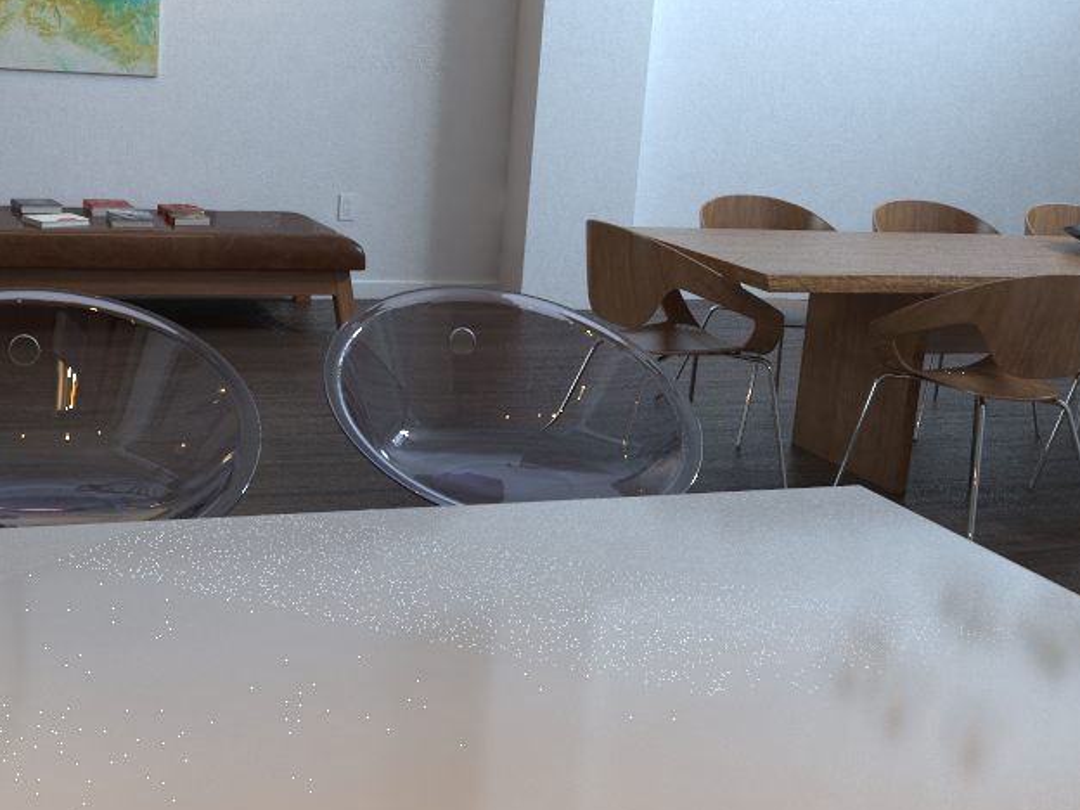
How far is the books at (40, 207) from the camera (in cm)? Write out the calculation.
Edges: (10, 206), (64, 206)
Actual size ≈ 24.5 cm
Apparent size = 64 - 10 = 54 px
Focal length ≈ 1530 px
Depth = focal length * actual size / apparent size = 1530 * 24.5 / 54 = 694.2 cm
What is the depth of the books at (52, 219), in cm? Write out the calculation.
Edges: (24, 221), (88, 219)
Actual size ≈ 27.5 cm
Apparent size = sqrt((88 - 24)^2 + (221 - 219)^2) = 64 px
Depth = focal length * actual size / apparent size = 1530 * 27.5 / 64 = 657.4 cm
